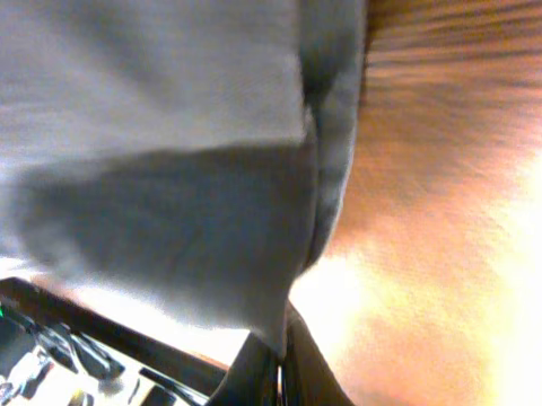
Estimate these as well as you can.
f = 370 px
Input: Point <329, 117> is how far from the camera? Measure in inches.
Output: approximately 2.8 in
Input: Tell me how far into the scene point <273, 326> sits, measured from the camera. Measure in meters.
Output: approximately 0.087 m
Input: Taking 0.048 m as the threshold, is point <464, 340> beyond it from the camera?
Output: yes
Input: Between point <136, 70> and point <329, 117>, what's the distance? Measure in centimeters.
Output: approximately 4.6 cm
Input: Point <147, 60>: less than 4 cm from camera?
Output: no
